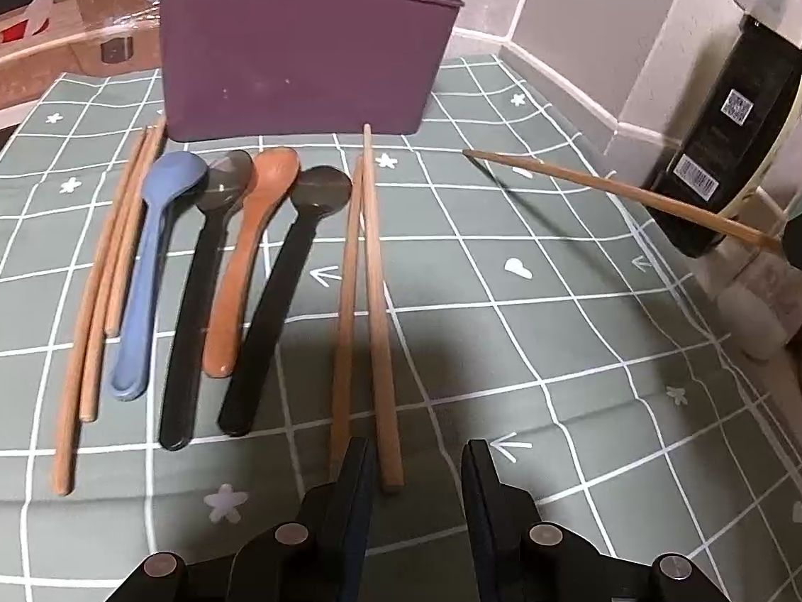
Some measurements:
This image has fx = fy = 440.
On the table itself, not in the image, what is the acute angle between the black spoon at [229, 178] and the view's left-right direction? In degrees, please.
Approximately 85°.

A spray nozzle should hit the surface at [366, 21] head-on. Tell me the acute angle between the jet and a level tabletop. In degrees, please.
Approximately 2°.

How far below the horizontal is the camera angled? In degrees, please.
Approximately 46°.

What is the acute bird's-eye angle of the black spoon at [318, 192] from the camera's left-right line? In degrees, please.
Approximately 81°.

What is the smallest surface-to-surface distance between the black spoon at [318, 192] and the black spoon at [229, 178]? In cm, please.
Approximately 1.0 centimetres.

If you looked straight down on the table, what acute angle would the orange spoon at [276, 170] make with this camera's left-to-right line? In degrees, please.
Approximately 85°.

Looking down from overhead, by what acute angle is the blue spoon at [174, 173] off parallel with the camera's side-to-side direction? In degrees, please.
Approximately 84°.

